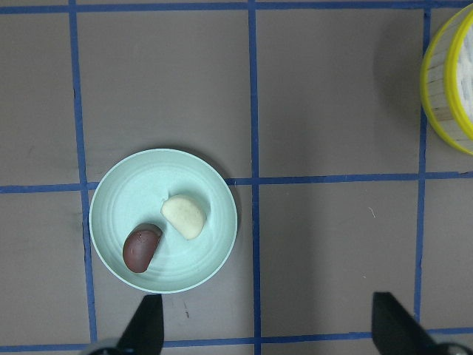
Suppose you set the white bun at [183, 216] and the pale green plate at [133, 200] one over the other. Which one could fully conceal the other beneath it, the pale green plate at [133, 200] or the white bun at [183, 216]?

the pale green plate

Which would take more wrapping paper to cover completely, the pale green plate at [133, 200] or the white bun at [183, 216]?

the pale green plate

